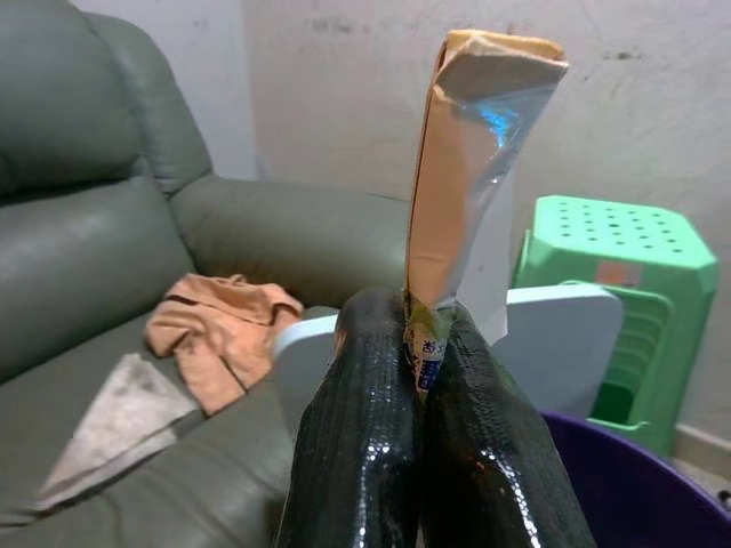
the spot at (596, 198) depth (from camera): 95.8 cm
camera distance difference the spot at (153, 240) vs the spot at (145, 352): 12.9 cm
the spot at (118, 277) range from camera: 81.7 cm
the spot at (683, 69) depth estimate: 80.6 cm
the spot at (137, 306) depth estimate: 83.7 cm
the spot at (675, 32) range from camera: 79.3 cm
